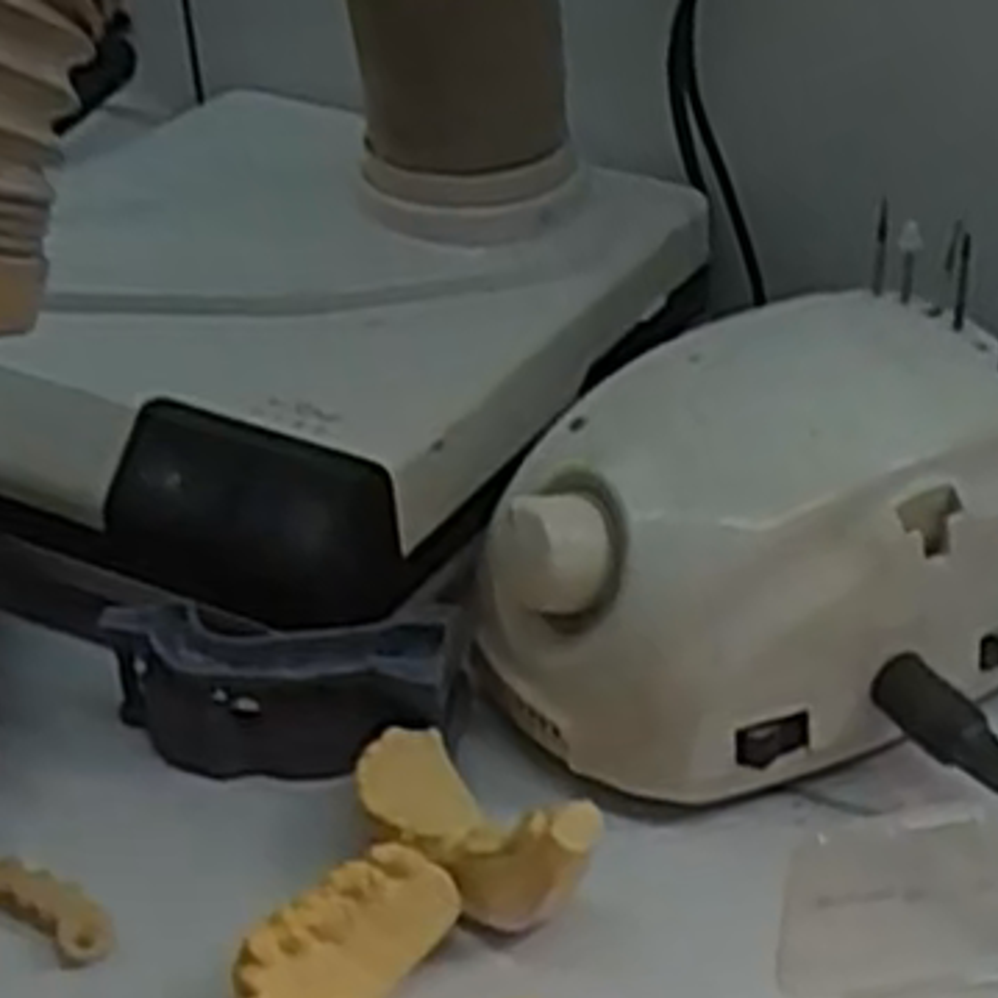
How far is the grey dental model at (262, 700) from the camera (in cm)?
44.5
